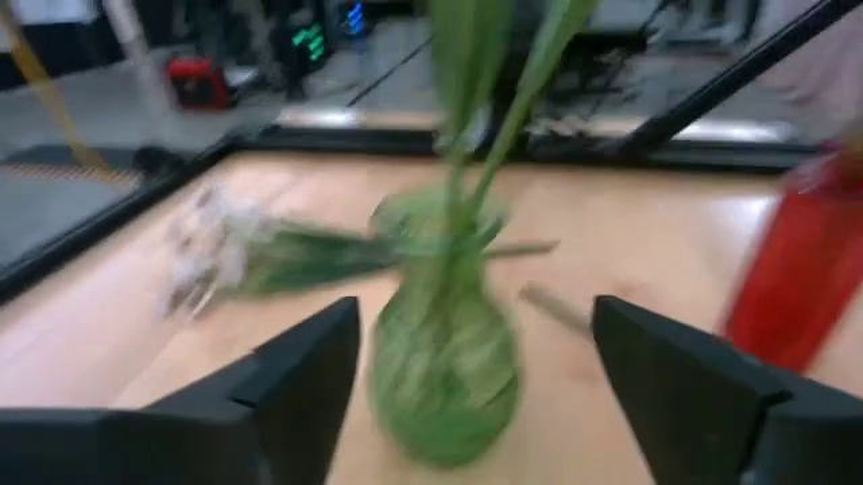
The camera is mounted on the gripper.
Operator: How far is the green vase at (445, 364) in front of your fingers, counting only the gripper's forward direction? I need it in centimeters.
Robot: 4.9 centimeters
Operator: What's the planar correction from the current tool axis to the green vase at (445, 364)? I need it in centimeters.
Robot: 0.6 centimeters left, 4.7 centimeters down
